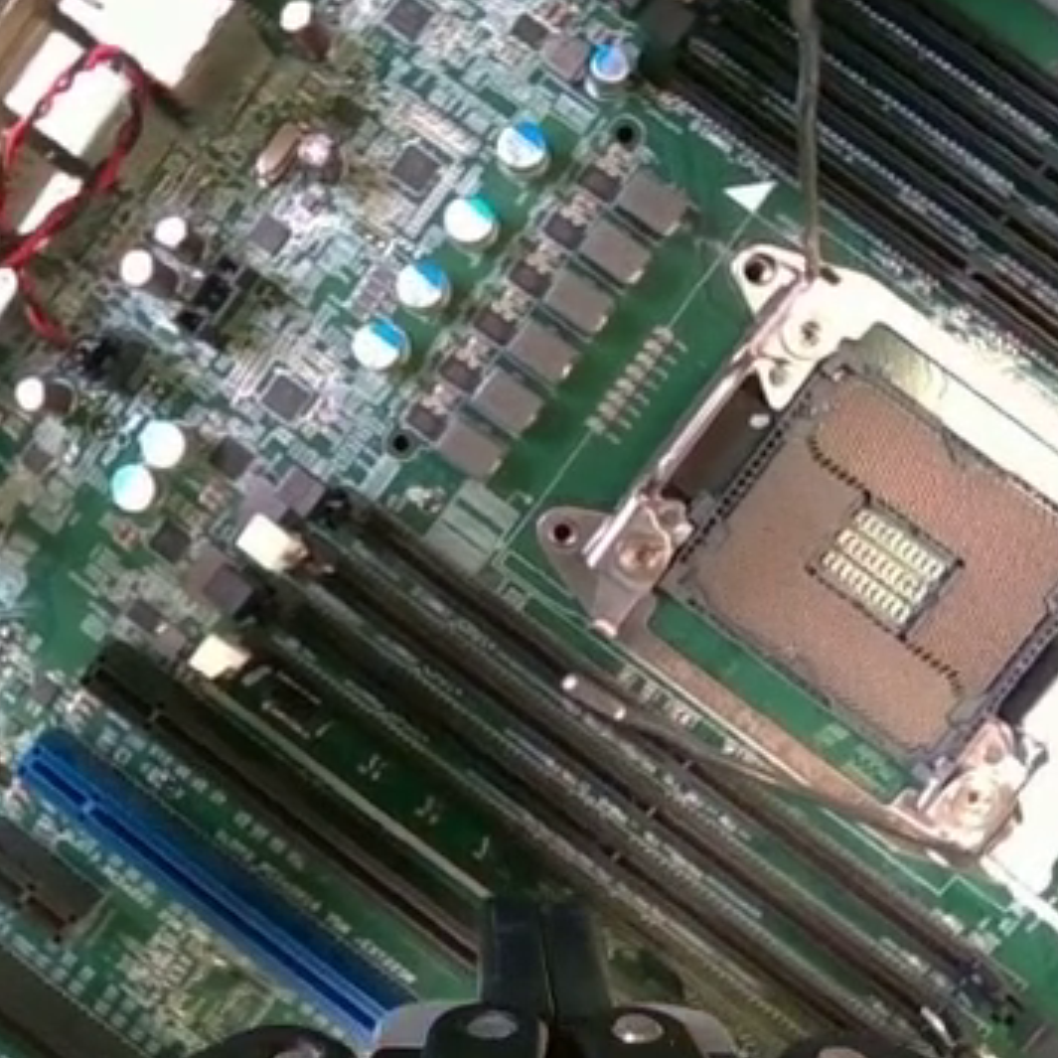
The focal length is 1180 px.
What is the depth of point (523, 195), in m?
0.206
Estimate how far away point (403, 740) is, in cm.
20.8
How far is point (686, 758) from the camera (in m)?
0.204
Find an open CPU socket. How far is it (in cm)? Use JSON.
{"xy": [877, 546], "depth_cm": 20.3}
